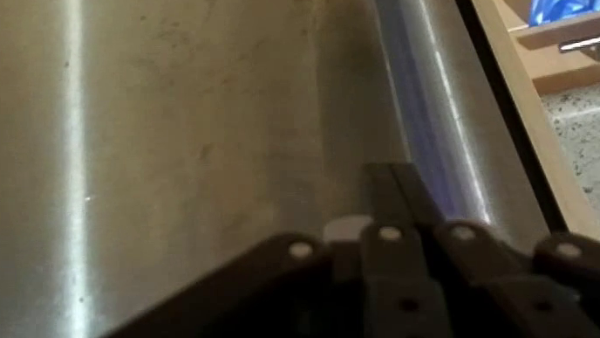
Depth estimate for pixel (64, 86), please. roughly 491 millimetres
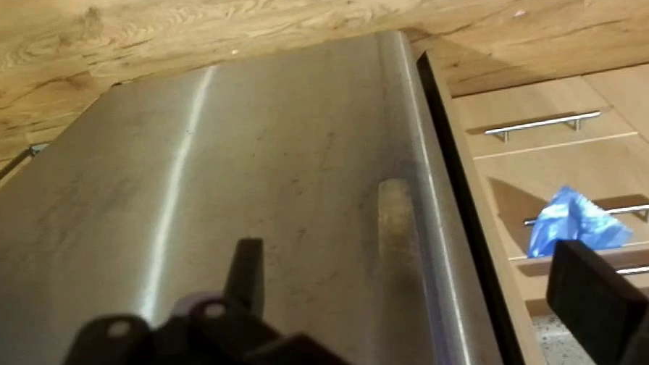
Depth estimate for pixel (624, 59), please. roughly 1311 millimetres
